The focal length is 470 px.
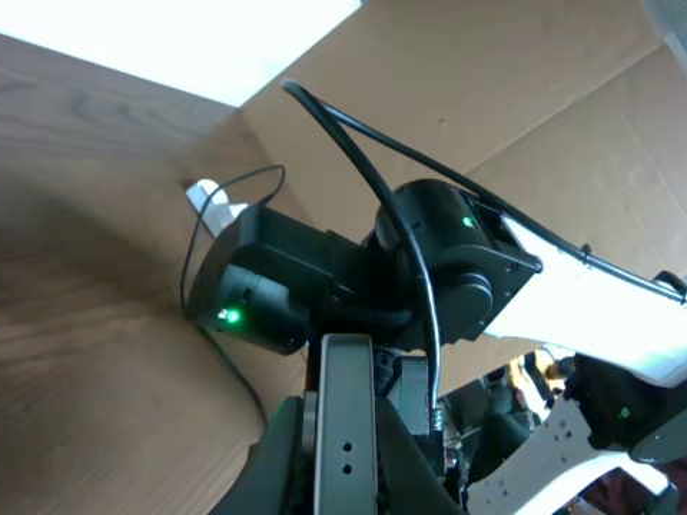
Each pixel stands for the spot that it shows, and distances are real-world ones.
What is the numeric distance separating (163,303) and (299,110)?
66.6 centimetres

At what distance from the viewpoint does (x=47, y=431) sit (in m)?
0.322

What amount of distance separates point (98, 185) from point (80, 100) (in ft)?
0.455

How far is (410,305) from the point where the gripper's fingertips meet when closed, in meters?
0.142

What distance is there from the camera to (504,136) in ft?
2.997

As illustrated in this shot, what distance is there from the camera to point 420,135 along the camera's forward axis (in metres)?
0.961

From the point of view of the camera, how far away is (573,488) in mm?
403

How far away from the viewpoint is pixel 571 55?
0.858 m

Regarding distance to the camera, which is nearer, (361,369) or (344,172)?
(361,369)

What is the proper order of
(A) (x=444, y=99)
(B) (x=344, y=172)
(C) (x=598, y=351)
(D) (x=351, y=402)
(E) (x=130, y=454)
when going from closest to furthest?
(D) (x=351, y=402) < (C) (x=598, y=351) < (E) (x=130, y=454) < (A) (x=444, y=99) < (B) (x=344, y=172)

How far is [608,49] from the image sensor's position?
840 mm

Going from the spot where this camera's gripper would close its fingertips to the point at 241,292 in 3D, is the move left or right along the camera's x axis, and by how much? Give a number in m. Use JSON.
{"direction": "left", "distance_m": 0.051}

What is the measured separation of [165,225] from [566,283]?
478mm

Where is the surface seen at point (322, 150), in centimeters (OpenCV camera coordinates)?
(-4.6, -23.6, 103.1)

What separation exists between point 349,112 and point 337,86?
61mm

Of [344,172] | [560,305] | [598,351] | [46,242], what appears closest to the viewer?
[560,305]

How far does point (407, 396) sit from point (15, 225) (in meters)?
0.362

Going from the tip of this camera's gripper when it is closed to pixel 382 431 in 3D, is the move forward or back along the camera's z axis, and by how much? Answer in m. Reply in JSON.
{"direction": "back", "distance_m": 0.018}

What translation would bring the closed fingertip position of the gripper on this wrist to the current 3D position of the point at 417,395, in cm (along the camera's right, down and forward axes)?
(3.6, 3.4, 13.1)

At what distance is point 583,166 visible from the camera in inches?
34.65

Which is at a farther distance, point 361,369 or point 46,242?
point 46,242

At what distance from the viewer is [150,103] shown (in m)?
0.732

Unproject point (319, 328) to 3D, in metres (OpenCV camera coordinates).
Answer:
(-0.013, 0.038, 0.254)

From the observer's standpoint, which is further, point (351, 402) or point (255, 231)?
point (255, 231)

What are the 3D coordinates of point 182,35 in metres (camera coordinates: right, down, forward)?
(-0.248, -0.343, 0.716)

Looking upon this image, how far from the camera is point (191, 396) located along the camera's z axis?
45.7 centimetres

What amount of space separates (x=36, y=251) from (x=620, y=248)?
929 millimetres
